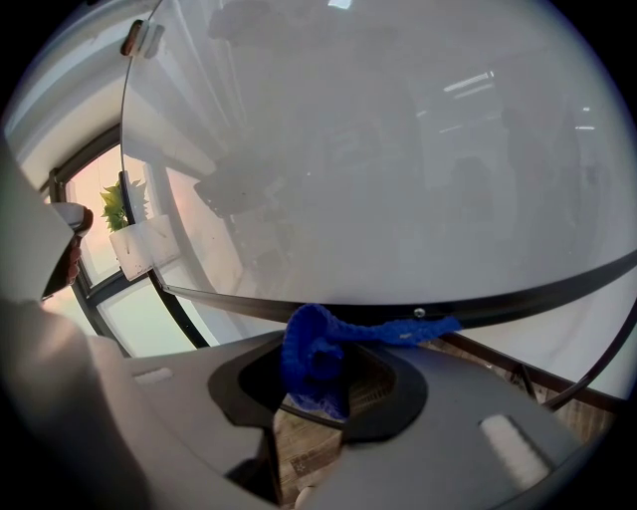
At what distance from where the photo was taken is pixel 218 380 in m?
0.041

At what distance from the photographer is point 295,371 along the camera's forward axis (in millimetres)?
73

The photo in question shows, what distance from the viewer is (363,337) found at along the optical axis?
0.080 m

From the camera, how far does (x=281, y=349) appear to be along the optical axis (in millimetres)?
76

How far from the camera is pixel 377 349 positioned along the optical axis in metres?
0.069

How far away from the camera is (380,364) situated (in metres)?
0.058

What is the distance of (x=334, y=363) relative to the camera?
0.083m

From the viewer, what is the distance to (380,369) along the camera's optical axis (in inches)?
2.26

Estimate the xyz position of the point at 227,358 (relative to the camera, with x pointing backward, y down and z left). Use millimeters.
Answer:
(-56, 50, 44)

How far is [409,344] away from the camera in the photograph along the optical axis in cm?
7.1
